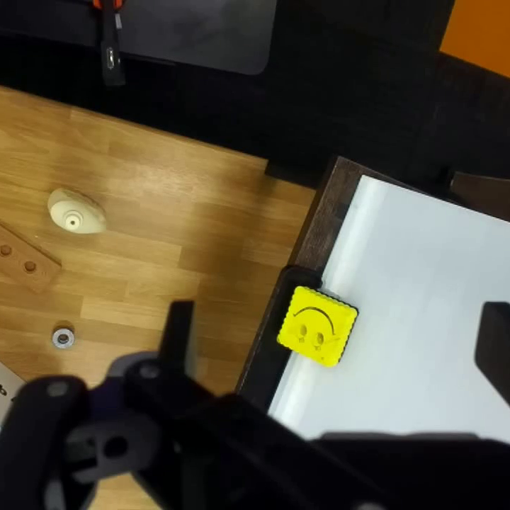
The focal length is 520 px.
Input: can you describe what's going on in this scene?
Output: a dark gripper reaches in from the bottom, near a yellow square with a face on it that sits at the edge of a white panel with a dark frame. to the left is a light wooden surface with a few small items on it, including a cream rounded piece and a small metallic ring. the top of the view is mostly black, with a bit of orange in the corner.
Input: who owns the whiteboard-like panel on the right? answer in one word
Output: unknown
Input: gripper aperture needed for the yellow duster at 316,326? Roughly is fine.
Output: about 5 cm
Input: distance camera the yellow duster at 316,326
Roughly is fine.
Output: about 41 cm
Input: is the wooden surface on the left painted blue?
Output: no, it's a light brown wood color.
